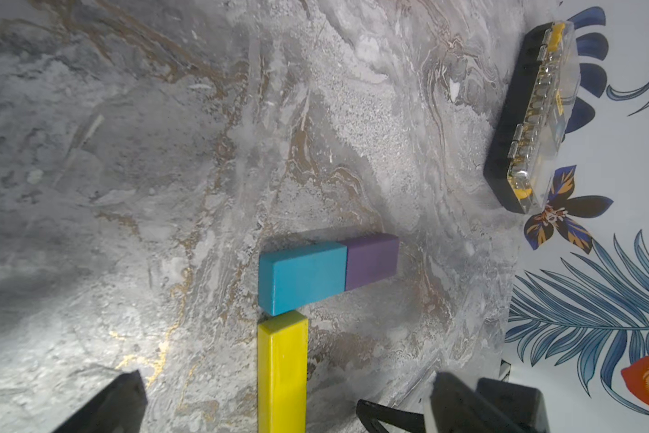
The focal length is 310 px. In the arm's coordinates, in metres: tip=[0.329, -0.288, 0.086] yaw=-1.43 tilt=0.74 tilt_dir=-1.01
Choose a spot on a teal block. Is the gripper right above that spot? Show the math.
Teal block: pixel (301, 276)
Spot straight below the gripper: (190, 305)
Offset right in the picture ≈ 0.058 m
Offset up in the picture ≈ 0.004 m
Picture right, in the arm's axes = (cos(yaw), sin(yaw)) = (cos(-1.43), sin(-1.43)) = (0.140, -0.990)
Picture up, in the arm's axes = (-sin(yaw), cos(yaw)) = (0.990, 0.140)
Move = offset right × picture right + offset up × picture up = 0.058 × (0.140, -0.990) + 0.004 × (0.990, 0.140) = (0.012, -0.057) m
New position = tip + move = (0.329, -0.288) + (0.012, -0.057) = (0.341, -0.345) m
Length of the move = √(0.012² + (-0.057)²) = 0.058 m
Lined up (within 0.02 m)? 0.058 ≥ 0.02, so no
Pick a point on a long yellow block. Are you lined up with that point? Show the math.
Long yellow block: pixel (280, 391)
Spot straight below the gripper: (190, 305)
Offset right in the picture ≈ 0.044 m
Offset up in the picture ≈ -0.059 m
Picture right, in the arm's axes = (cos(yaw), sin(yaw)) = (cos(-1.43), sin(-1.43)) = (0.140, -0.990)
Picture up, in the arm's axes = (-sin(yaw), cos(yaw)) = (0.990, 0.140)
Move = offset right × picture right + offset up × picture up = 0.044 × (0.140, -0.990) + (-0.059) × (0.990, 0.140) = (-0.052, -0.052) m
New position = tip + move = (0.329, -0.288) + (-0.052, -0.052) = (0.277, -0.340) m
Length of the move = √((-0.052)² + (-0.052)²) = 0.074 m
Lined up (within 0.02 m)? 0.074 ≥ 0.02, so no
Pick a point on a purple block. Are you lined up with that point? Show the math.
Purple block: pixel (371, 261)
Spot straight below the gripper: (190, 305)
Offset right in the picture ≈ 0.123 m
Offset up in the picture ≈ -0.001 m
Picture right, in the arm's axes = (cos(yaw), sin(yaw)) = (cos(-1.43), sin(-1.43)) = (0.140, -0.990)
Picture up, in the arm's axes = (-sin(yaw), cos(yaw)) = (0.990, 0.140)
Move = offset right × picture right + offset up × picture up = 0.123 × (0.140, -0.990) + (-0.001) × (0.990, 0.140) = (0.016, -0.122) m
New position = tip + move = (0.329, -0.288) + (0.016, -0.122) = (0.345, -0.410) m
Length of the move = √(0.016² + (-0.122)²) = 0.123 m
Lined up (within 0.02 m)? 0.123 ≥ 0.02, so no
